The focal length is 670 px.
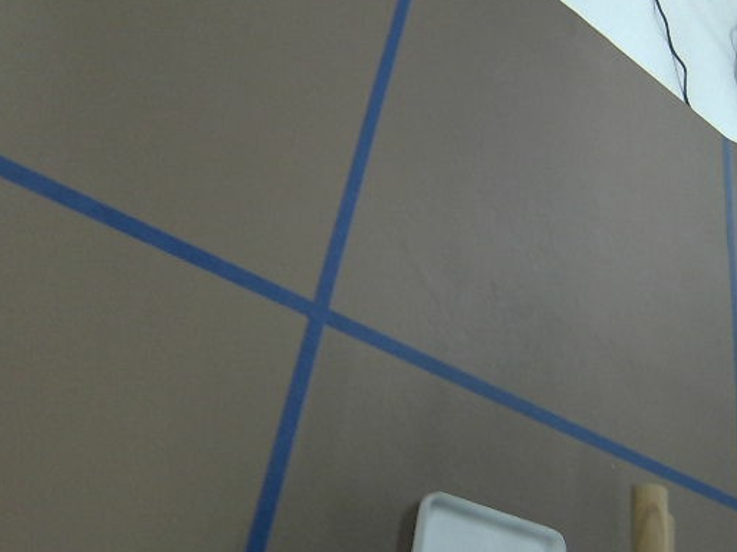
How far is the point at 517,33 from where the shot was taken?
1.928 feet

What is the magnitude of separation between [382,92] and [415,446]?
25.7 cm

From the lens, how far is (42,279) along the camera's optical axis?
0.337 metres

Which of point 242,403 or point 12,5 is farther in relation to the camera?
point 12,5

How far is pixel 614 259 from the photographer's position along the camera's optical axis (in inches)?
21.12

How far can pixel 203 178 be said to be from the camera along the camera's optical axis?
1.318 ft

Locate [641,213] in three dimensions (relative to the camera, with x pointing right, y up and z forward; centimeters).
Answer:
(24.1, 5.5, 58.0)

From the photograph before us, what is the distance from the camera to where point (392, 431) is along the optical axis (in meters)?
0.384

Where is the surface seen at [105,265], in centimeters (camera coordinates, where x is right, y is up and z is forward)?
(-13.5, 0.5, 35.3)

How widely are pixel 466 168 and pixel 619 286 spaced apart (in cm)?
15.5

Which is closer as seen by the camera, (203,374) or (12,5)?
(203,374)

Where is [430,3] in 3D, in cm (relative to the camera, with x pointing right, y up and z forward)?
(5.1, 22.5, 55.6)

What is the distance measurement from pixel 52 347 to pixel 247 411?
0.098 m

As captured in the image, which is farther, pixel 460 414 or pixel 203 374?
pixel 460 414

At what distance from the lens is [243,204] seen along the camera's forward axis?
40.5 cm

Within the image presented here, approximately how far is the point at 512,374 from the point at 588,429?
66 mm

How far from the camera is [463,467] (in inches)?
15.42

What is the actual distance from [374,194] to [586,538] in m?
0.261

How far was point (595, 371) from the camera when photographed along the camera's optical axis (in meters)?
0.471

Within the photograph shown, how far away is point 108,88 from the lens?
0.401 meters

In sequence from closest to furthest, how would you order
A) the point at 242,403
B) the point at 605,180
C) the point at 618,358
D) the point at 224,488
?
the point at 224,488 < the point at 242,403 < the point at 618,358 < the point at 605,180

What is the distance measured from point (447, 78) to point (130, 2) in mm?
238

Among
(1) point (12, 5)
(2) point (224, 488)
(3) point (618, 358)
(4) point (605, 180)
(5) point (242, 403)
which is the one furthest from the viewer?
(4) point (605, 180)
